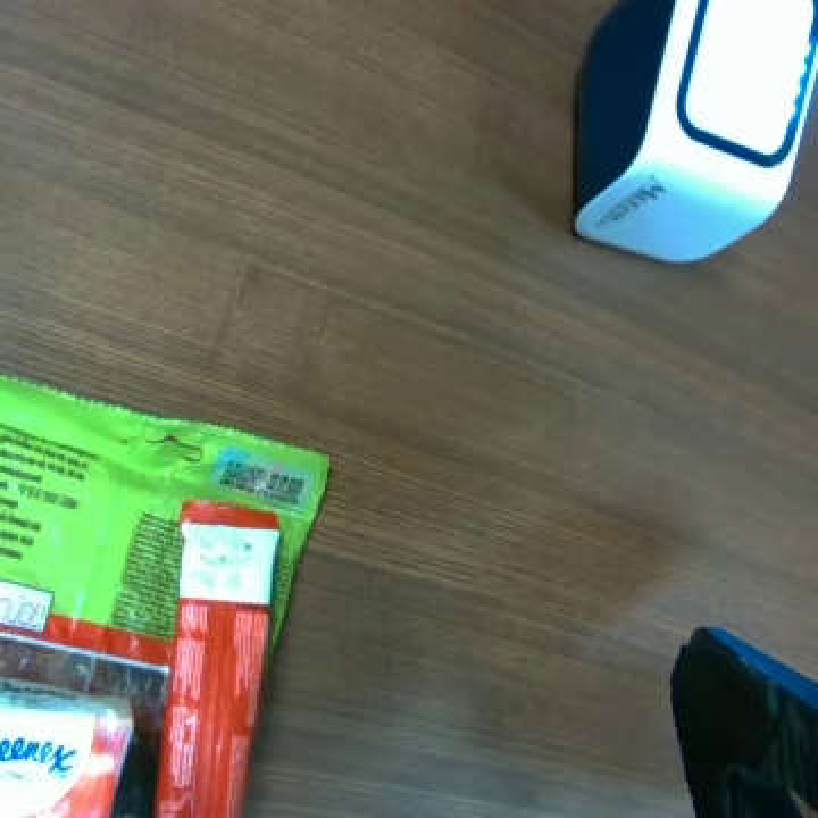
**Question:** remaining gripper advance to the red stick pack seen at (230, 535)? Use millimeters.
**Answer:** 131 mm.

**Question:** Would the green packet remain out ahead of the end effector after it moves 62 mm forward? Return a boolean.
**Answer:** True

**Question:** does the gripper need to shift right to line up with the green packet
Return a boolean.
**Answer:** False

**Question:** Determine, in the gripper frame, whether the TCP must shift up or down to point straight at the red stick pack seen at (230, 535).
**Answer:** Down.

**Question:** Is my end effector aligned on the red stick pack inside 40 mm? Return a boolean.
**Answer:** False

